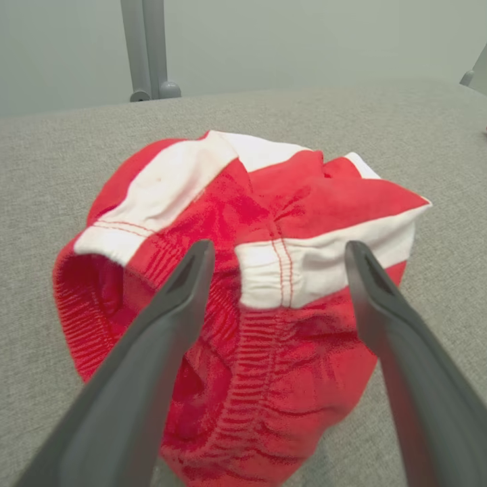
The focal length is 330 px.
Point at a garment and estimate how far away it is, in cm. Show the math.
Pixel: (246, 191)
Opposite edges: (93, 204), (367, 381)
Size in pixels = √((367 − 93)² + (381 − 204)²) = 326 px
Physical size ≈ 13.6 cm
Depth = focal length × physical size ÷ size in pixels = 330 × 13.6 ÷ 326 = 13.8 cm
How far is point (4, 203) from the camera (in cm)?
20.6
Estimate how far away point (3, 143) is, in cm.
25.3
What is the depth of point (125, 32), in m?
0.530
